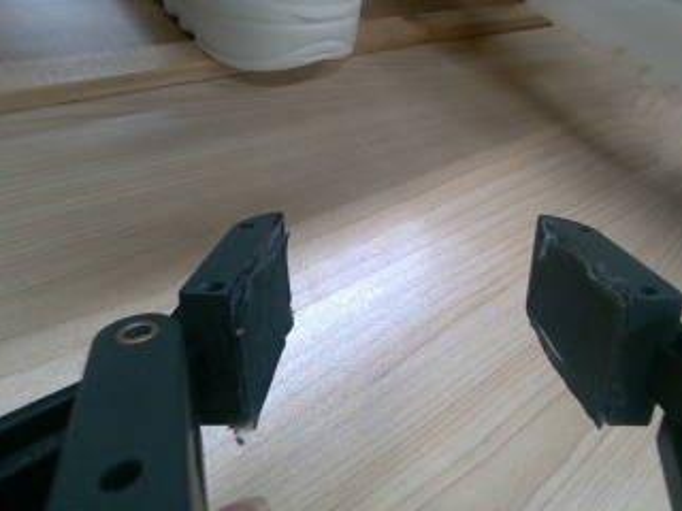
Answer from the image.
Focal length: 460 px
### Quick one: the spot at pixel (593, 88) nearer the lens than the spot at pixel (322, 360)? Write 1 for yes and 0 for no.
0

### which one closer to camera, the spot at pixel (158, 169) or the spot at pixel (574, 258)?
spot at pixel (574, 258)

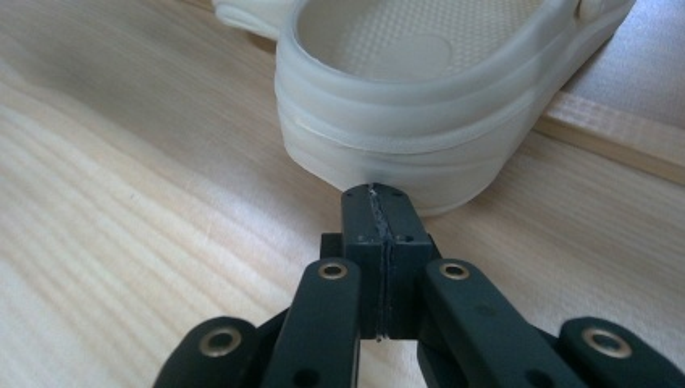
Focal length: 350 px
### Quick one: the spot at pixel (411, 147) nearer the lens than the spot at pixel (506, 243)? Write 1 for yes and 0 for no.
1

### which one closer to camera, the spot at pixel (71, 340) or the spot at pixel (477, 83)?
spot at pixel (477, 83)

